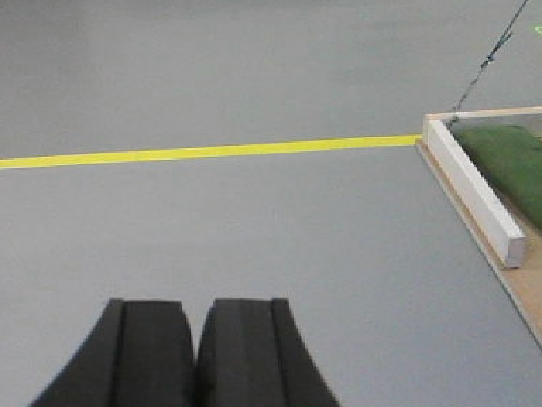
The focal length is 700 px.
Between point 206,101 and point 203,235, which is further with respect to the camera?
point 206,101

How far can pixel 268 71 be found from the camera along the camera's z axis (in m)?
2.346

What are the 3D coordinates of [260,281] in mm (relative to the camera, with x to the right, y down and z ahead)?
(-23, 165, 1479)

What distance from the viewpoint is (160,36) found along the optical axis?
262.8 centimetres

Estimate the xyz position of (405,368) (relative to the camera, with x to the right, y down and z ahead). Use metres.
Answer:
(0.237, 0.293, 1.294)

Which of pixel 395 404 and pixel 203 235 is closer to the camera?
pixel 395 404

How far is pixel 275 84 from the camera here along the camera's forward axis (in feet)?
7.454

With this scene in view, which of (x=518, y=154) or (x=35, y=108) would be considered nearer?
(x=518, y=154)

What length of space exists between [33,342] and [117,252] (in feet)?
0.981

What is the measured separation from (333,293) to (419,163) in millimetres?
563

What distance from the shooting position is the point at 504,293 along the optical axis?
1456mm

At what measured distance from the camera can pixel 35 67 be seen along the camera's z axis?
240.6cm

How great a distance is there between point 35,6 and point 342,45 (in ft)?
4.471

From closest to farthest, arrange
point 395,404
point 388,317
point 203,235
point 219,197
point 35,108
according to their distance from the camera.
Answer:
point 395,404 < point 388,317 < point 203,235 < point 219,197 < point 35,108

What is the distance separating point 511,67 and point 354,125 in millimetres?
680

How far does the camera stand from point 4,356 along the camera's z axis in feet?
4.291

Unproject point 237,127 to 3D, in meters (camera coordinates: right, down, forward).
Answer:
(-0.097, -0.221, 2.030)

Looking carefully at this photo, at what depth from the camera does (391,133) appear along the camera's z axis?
1.999 metres

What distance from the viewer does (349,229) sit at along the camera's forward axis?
1628mm

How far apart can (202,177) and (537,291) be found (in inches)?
32.39

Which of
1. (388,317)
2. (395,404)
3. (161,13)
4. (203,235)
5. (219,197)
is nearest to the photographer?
(395,404)

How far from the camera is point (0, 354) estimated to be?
1.311 m

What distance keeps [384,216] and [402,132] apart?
0.428 m
